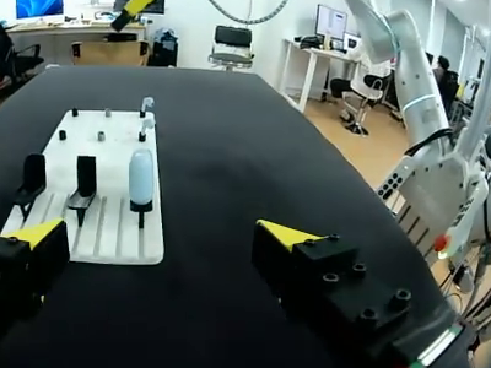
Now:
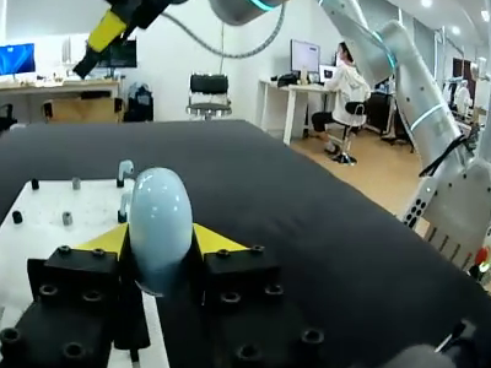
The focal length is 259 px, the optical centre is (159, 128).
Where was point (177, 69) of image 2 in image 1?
[203, 19]
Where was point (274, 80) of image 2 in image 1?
[297, 40]
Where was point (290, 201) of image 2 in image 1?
[274, 144]
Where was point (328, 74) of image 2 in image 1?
[352, 43]
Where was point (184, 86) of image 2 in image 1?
[209, 36]
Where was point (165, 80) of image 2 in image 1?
[190, 28]
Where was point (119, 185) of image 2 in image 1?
[141, 115]
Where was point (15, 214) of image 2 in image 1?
[61, 132]
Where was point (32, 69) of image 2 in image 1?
[60, 10]
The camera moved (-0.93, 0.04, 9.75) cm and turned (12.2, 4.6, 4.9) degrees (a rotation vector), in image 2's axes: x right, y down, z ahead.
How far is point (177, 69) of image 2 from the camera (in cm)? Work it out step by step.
Same point in image 1: (203, 19)
Lens distortion: too large to triangulate
Depth ≈ 263.7 cm
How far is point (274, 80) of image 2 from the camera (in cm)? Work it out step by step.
Same point in image 1: (297, 40)
Lens distortion: too large to triangulate
Depth ≈ 233.4 cm
